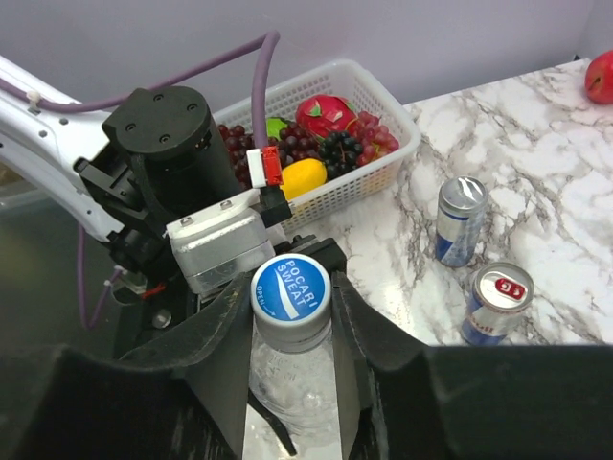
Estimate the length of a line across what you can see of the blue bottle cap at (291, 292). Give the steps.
Physical size ≈ 3.5 cm
Edge pixels: (291, 254), (291, 352)
Size in the image = 352 - 254 = 98 px
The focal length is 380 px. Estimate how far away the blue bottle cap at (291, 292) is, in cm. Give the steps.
Depth = focal length · physical size / size in the image = 380 · 3.5 / 98 = 13.6 cm
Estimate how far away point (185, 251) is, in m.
0.161
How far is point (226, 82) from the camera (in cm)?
66.9
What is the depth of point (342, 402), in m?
0.095
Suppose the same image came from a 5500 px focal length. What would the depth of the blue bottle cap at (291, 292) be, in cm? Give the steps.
Depth = focal length · physical size / size in the image = 5500 · 3.5 / 98 = 196.4 cm
